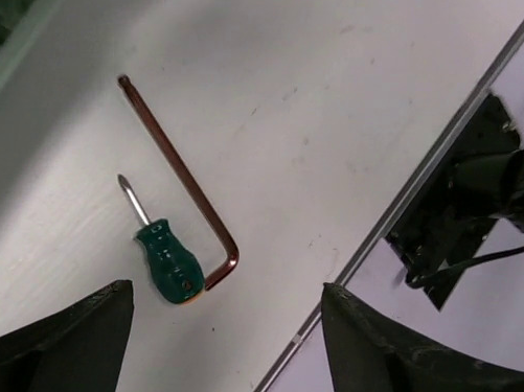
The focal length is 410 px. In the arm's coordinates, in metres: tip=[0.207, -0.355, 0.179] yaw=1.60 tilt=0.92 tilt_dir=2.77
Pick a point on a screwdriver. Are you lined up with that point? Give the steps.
Screwdriver: at (177, 273)
Going straight down, the gripper lands at: (132, 256)
Gap right in the image ≈ 0.025 m
Gap up in the image ≈ -0.011 m
Image right, in the arm's axes = (cos(yaw), sin(yaw)) = (cos(1.60), sin(1.60)) = (-0.029, 1.000)
Image up, in the arm's axes = (-sin(yaw), cos(yaw)) = (-1.000, -0.029)
Move = gap right × image right + gap up × image up = 0.025 × (-0.029, 1.000) + (-0.011) × (-1.000, -0.029) = (0.010, 0.025) m
New position = tip + move = (0.207, -0.355) + (0.010, 0.025) = (0.217, -0.330) m
Length of the move = √(0.010² + 0.025²) = 0.027 m
Lined up (within 0.02 m)? 0.027 ≥ 0.02, so no
